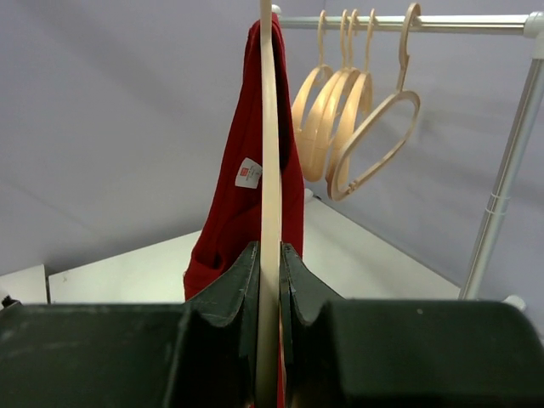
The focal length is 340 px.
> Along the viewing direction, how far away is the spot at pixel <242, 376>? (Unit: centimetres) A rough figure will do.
About 7 centimetres.
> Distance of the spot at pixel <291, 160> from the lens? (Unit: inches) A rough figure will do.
8 inches from the camera.
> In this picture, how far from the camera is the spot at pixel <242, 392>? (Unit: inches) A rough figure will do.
About 3 inches.
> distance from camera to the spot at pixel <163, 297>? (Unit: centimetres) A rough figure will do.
About 64 centimetres from the camera.
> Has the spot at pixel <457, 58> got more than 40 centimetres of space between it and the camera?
Yes
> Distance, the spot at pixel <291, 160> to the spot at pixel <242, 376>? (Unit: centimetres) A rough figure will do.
That's roughly 14 centimetres.
